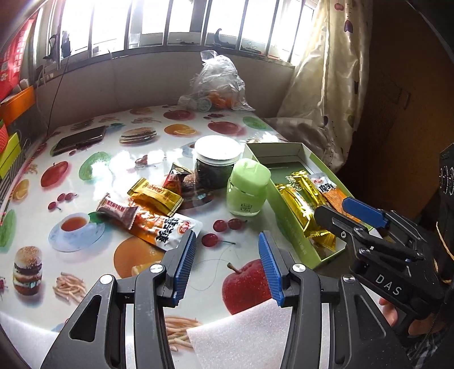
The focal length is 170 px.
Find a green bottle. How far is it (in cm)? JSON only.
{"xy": [249, 177], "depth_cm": 20.5}
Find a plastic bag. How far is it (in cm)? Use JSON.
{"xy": [218, 87], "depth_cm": 46.3}
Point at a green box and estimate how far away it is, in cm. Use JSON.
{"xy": [271, 154], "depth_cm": 35.4}
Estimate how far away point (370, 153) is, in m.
0.655
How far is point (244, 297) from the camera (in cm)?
16.4
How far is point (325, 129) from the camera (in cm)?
59.4
